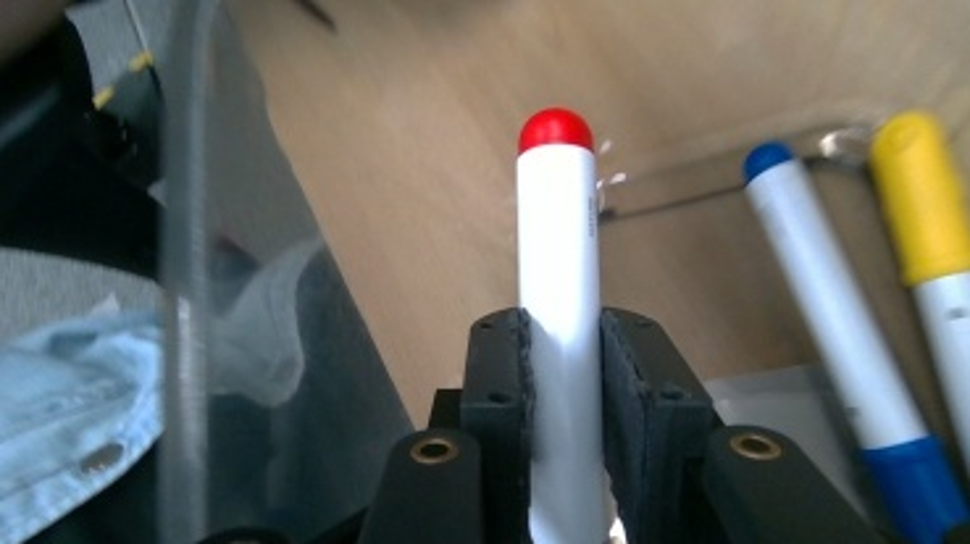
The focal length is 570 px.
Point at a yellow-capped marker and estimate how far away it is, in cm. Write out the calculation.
Position in the image: (918, 185)
Opposite edges: (901, 114), (946, 274)
Span in the image = √((946 − 901)² + (274 − 114)²) = 166 px
Physical span ≈ 4.5 cm
Distance from the camera = focal length × physical span ÷ span in the image = 570 × 4.5 ÷ 166 = 15.5 cm
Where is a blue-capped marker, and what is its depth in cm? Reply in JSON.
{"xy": [902, 453], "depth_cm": 14.2}
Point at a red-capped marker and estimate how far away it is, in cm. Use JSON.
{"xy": [555, 164], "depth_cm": 11.5}
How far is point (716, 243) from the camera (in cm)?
18.7
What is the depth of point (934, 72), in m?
0.170
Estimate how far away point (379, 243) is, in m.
0.239
